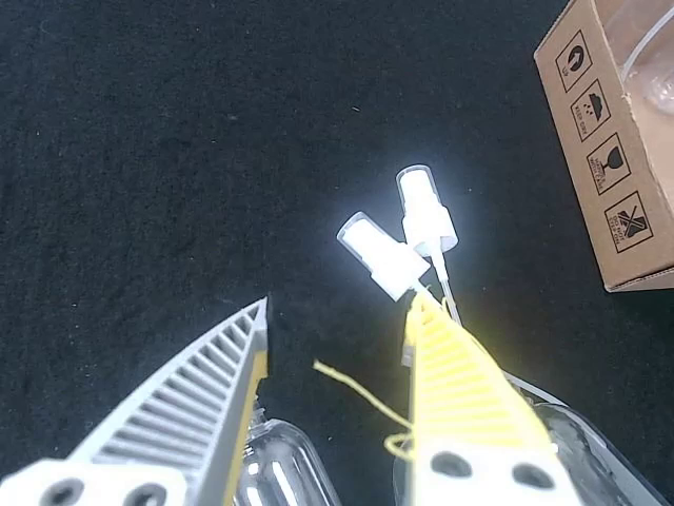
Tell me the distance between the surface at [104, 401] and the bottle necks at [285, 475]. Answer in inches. Roughly 3 inches.
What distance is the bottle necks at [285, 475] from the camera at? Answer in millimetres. Roughly 166 millimetres.
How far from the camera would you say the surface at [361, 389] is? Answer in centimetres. Roughly 21 centimetres.
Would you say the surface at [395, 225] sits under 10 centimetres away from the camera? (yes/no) No.
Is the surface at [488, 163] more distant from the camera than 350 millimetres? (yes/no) No.
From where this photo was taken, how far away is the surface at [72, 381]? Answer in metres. Roughly 0.20 metres.
